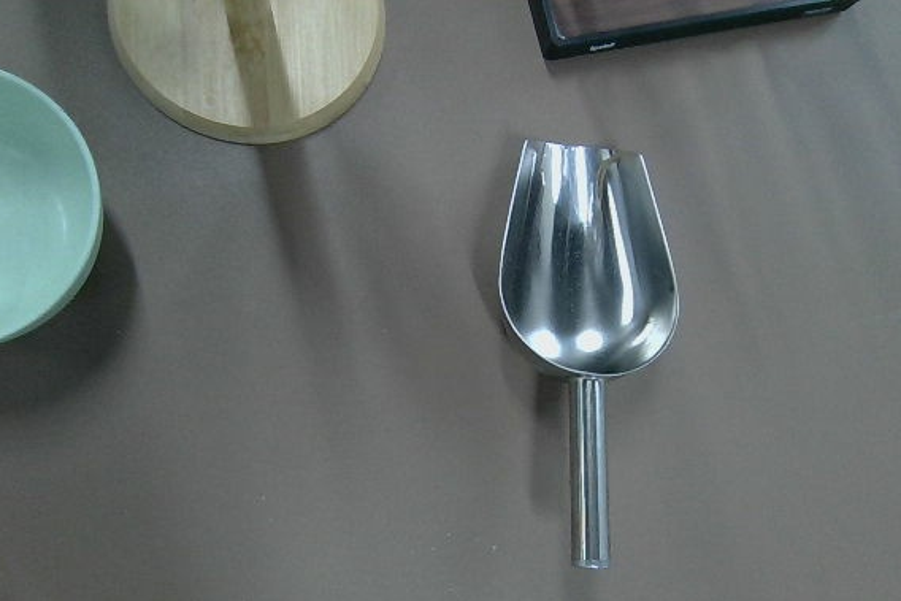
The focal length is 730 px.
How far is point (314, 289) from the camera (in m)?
0.401
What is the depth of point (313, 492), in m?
0.390
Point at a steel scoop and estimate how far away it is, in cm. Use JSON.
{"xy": [590, 268], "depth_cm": 39.8}
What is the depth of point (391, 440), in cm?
39.8
